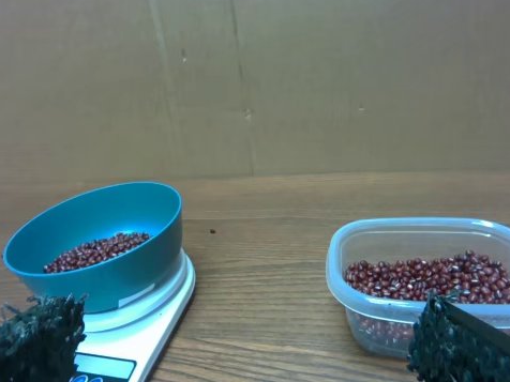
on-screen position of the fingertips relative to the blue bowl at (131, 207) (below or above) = below
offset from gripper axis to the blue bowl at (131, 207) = 14.9 cm to the left and 12.4 cm down
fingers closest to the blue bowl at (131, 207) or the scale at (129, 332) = the scale
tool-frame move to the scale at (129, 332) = 11.2 cm to the left, 17.5 cm down and 15.4 cm forward
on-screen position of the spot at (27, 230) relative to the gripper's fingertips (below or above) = above
